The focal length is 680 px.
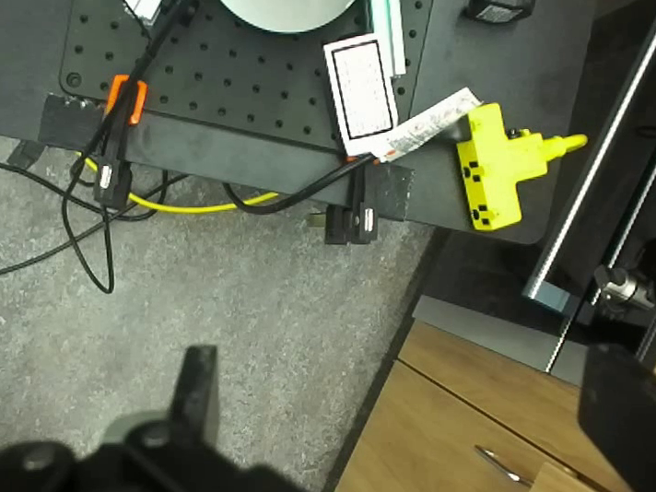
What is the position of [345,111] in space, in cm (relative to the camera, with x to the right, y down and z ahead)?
(1.4, -11.6, 59.5)

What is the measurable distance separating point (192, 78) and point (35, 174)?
2.708ft

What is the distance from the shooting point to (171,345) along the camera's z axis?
1.35 metres

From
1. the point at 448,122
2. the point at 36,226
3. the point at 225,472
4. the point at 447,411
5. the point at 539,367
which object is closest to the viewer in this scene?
the point at 225,472

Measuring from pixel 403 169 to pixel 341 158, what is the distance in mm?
58

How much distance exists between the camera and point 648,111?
838 mm

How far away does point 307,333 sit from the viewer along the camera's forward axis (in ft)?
4.58

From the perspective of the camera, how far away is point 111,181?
574 millimetres

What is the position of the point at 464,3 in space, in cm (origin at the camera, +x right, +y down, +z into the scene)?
(12.3, -22.2, 64.7)

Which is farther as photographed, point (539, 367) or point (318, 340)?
point (318, 340)

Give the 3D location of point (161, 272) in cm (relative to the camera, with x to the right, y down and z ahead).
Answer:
(-33.6, 5.3, 133.9)

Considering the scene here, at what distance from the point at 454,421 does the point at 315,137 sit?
557mm

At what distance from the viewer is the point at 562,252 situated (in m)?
0.85

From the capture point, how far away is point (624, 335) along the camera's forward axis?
756 mm

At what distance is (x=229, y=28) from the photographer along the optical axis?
1.968 feet

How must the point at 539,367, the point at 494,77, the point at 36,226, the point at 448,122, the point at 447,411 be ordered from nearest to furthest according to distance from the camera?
the point at 448,122 < the point at 494,77 < the point at 539,367 < the point at 447,411 < the point at 36,226

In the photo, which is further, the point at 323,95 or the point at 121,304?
the point at 121,304

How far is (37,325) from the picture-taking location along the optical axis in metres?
1.30

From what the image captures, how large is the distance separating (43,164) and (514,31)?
0.96m

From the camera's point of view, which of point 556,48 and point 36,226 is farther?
point 36,226

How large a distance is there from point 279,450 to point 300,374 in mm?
168

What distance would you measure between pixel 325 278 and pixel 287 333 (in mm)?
137

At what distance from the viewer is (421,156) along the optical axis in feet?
2.11
